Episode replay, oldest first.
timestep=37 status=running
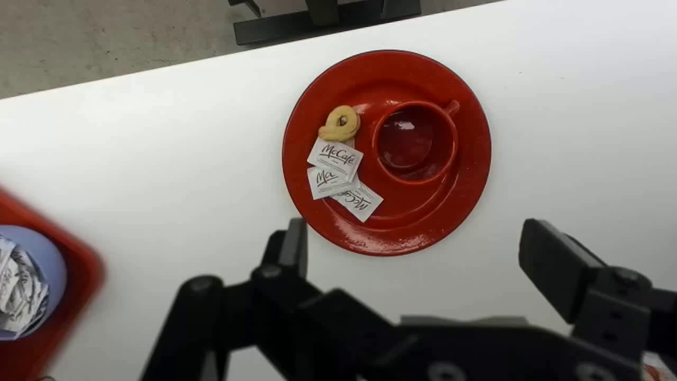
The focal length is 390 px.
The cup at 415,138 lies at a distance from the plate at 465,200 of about 10.3 centimetres.
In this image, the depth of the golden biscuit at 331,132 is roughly 48.7 centimetres.
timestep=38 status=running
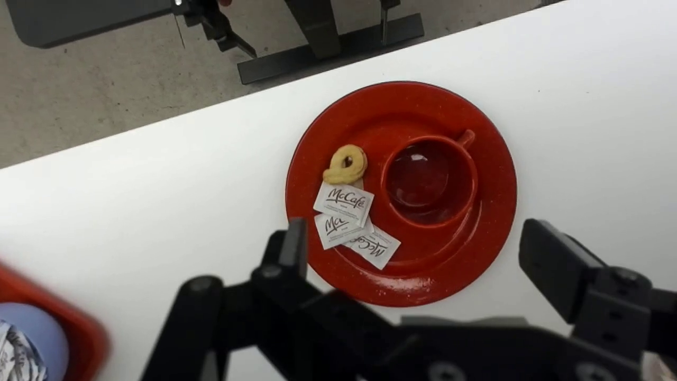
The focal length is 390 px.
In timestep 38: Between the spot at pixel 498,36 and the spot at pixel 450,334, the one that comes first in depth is the spot at pixel 450,334.
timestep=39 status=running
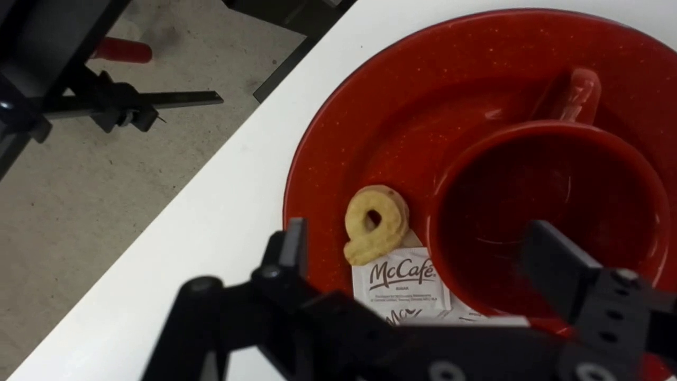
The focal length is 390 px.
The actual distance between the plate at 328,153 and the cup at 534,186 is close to 12.9 centimetres.
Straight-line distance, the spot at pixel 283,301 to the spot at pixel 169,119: 148.5 centimetres.
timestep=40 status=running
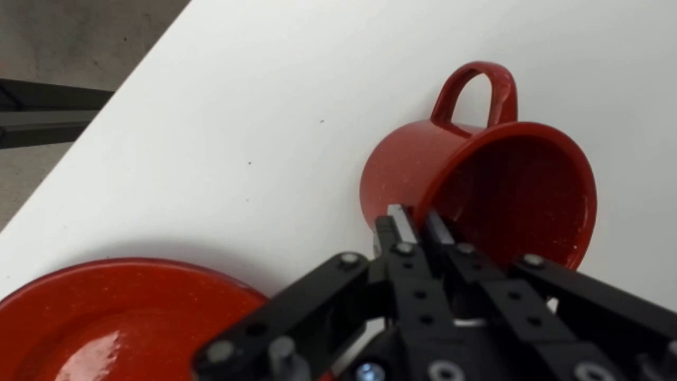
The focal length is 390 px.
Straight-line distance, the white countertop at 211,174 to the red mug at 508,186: 18.2 centimetres.
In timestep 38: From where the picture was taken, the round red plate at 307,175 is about 45.8 centimetres away.
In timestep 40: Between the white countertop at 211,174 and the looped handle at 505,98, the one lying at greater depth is the white countertop.
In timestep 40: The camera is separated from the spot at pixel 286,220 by 26.1 centimetres.
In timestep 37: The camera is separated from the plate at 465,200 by 50.2 centimetres.
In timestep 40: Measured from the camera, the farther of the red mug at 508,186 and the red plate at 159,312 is the red plate.
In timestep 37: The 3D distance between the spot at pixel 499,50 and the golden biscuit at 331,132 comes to 23.3 centimetres.
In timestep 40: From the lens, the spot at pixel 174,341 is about 26.2 centimetres away.
